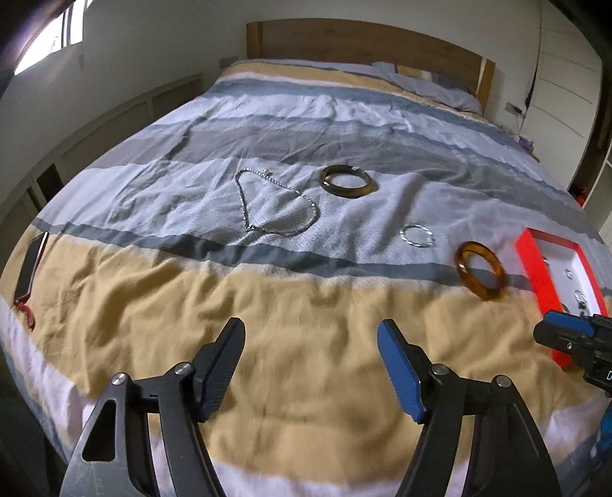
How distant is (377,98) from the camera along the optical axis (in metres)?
0.788

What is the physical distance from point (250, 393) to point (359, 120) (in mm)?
605

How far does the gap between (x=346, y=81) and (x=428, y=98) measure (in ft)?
1.696

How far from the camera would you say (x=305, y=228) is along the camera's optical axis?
24.9 centimetres

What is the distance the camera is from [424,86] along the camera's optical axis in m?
1.051

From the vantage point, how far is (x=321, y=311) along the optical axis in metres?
0.185

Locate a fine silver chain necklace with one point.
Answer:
[275,207]

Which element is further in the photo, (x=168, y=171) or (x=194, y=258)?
(x=168, y=171)

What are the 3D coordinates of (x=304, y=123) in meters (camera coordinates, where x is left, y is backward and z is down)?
(0.015, -0.476, -0.312)

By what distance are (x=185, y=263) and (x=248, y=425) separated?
0.161 meters

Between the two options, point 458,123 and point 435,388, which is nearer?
point 435,388

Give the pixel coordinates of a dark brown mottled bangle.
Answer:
(346, 182)

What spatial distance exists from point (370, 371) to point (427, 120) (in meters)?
0.832

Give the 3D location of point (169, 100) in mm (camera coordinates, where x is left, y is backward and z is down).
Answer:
(1010, -1168, -1144)

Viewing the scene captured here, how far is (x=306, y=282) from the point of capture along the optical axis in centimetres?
20.4

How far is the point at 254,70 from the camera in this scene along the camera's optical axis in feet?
3.197

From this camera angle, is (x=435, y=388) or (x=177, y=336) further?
(x=177, y=336)

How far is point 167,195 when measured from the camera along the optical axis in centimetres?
27.8

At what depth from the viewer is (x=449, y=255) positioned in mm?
231
